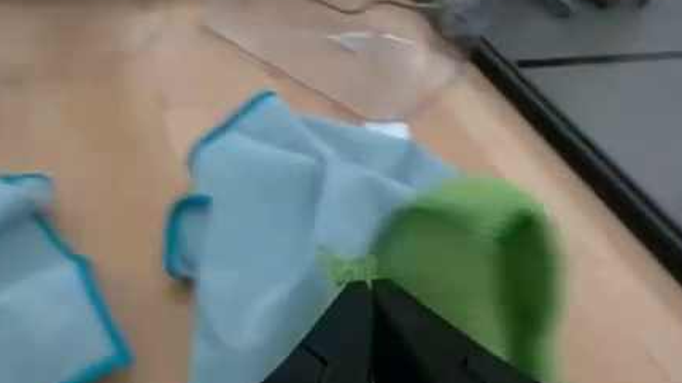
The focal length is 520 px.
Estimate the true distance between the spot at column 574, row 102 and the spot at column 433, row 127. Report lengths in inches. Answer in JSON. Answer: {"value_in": 78.0}
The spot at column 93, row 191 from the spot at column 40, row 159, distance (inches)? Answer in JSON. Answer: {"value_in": 1.9}
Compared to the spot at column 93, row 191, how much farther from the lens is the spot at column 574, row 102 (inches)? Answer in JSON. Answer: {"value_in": 73.0}
